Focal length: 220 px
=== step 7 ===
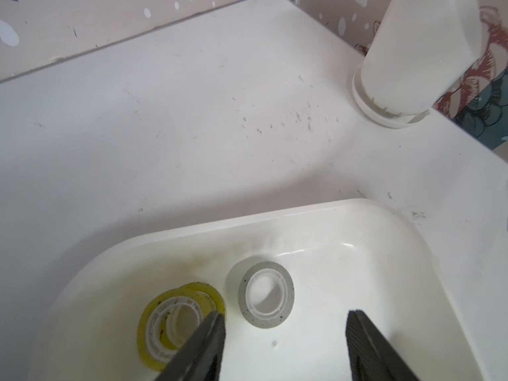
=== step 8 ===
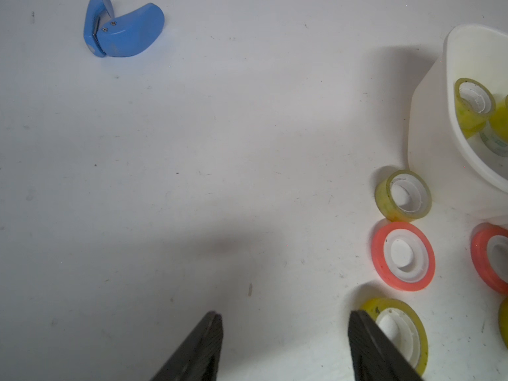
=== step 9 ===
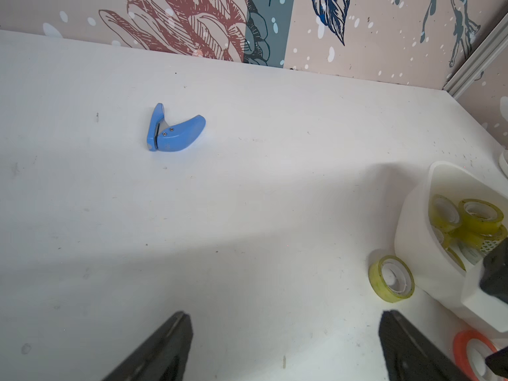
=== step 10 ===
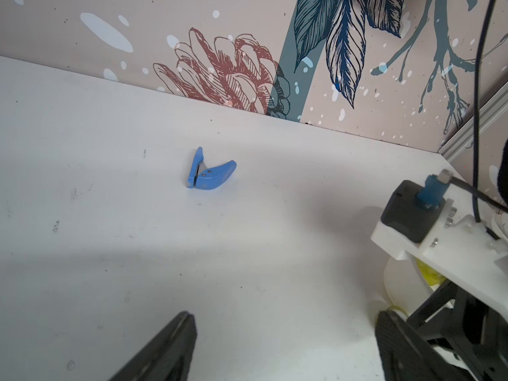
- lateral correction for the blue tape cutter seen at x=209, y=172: Left by 0.095 m
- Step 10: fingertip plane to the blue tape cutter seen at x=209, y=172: 0.191 m
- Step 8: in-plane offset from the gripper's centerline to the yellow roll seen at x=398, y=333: Right by 0.082 m, down by 0.070 m
